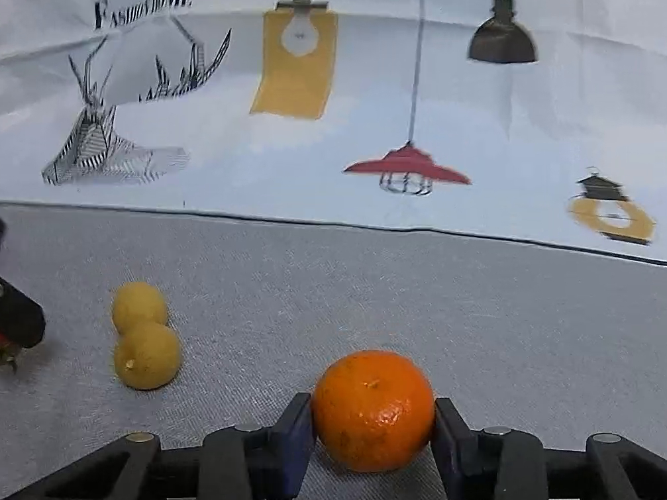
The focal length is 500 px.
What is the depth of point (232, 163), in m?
0.31
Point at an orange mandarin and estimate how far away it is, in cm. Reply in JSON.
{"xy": [371, 420], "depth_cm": 12.3}
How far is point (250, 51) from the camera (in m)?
0.36
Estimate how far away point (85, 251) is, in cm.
24.6
